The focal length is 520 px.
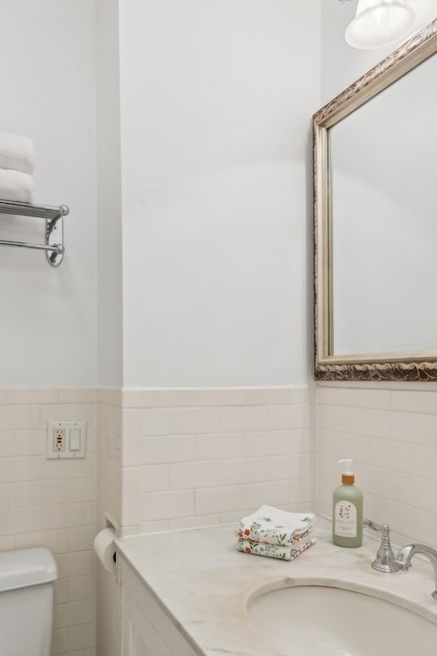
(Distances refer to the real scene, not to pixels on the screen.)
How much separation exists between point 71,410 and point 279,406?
634mm

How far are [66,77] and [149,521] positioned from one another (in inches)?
53.5

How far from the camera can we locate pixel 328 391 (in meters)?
1.53

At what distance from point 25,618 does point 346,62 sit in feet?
5.75

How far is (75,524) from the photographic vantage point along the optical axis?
1.56m

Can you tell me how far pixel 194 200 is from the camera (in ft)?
4.80

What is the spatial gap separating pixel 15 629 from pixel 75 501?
384 mm

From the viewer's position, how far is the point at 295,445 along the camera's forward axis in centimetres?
153

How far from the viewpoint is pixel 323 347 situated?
1.54 m

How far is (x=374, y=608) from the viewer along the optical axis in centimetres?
100

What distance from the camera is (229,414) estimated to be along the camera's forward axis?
1453 millimetres

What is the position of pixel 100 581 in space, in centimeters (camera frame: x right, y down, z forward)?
(-35, 76, 151)

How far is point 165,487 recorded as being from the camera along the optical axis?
4.44 feet

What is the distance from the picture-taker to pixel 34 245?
5.13 feet

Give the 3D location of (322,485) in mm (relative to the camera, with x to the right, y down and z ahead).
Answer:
(308, 466, 1521)

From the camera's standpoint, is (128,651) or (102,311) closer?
(128,651)

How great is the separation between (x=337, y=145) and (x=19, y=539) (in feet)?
4.82

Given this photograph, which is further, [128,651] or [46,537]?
[46,537]

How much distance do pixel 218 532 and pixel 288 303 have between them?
685 millimetres

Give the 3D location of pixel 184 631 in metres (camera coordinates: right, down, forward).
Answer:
(-0.06, 0.52, 0.85)

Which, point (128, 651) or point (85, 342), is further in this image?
point (85, 342)
